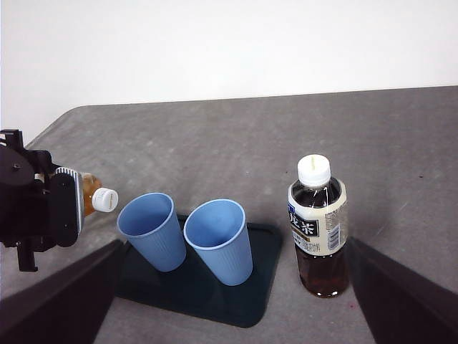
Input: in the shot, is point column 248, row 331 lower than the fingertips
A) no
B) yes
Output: B)
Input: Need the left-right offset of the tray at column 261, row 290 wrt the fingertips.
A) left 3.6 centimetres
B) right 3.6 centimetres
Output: B)
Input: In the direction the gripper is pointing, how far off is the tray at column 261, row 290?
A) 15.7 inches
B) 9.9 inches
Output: B)
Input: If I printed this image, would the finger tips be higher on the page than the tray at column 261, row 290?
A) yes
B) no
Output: A)
